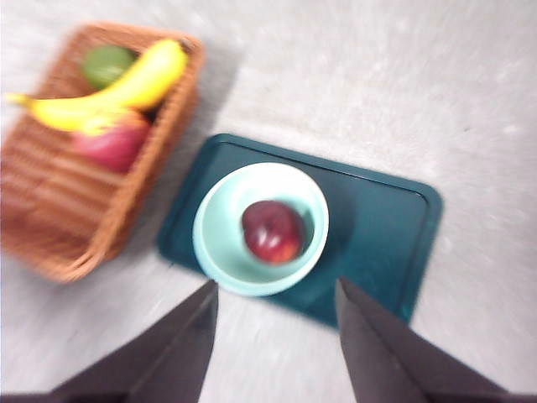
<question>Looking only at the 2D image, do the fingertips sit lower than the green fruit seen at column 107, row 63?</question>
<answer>yes</answer>
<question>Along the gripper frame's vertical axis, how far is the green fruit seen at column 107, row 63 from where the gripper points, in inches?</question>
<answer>2.4 inches up</answer>
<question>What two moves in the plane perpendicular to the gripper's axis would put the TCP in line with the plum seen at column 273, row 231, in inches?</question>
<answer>0.1 inches to the left; 2.9 inches down</answer>
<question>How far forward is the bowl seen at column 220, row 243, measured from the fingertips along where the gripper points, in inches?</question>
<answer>8.6 inches</answer>
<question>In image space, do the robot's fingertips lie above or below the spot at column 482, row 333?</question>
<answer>above</answer>
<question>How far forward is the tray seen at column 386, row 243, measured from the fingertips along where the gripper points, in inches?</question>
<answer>8.5 inches</answer>
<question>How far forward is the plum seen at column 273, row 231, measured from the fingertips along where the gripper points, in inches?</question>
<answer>7.6 inches</answer>
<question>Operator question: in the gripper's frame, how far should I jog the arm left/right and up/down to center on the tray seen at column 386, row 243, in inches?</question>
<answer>4.1 inches to the right; 3.8 inches down</answer>
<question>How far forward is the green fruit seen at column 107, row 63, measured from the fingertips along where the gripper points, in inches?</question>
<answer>14.4 inches</answer>
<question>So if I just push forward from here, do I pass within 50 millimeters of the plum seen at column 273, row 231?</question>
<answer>no</answer>
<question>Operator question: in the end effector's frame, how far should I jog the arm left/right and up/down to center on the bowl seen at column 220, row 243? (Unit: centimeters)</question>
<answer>5.3 centimeters to the left; 9.8 centimeters down</answer>
